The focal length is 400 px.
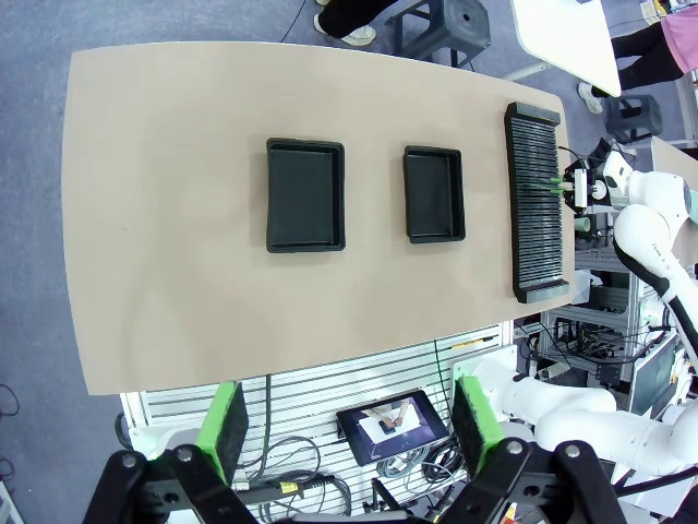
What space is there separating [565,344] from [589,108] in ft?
6.02

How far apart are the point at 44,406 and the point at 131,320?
118.7cm

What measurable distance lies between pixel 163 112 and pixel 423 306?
0.62 meters

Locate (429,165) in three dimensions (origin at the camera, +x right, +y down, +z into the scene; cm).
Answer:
(16.4, -20.7, 77.7)

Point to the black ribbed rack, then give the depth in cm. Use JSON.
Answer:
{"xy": [537, 203], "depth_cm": 88.8}

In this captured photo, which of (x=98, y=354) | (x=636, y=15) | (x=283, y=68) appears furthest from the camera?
(x=636, y=15)

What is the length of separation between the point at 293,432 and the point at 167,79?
78.2cm

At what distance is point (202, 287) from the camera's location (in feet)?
2.03

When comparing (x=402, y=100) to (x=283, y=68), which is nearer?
(x=283, y=68)

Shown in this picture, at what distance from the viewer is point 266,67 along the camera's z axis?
628 millimetres

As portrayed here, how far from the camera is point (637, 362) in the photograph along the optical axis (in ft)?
4.84

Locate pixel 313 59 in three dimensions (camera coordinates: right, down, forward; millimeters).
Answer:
(-66, -385, 661)

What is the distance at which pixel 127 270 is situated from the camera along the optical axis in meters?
0.57

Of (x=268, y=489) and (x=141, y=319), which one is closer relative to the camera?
(x=141, y=319)

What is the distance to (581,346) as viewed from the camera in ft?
6.55

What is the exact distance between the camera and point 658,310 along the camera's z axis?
145.0 centimetres

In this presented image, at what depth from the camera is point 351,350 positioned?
74.1 cm

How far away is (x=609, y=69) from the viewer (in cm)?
106.7
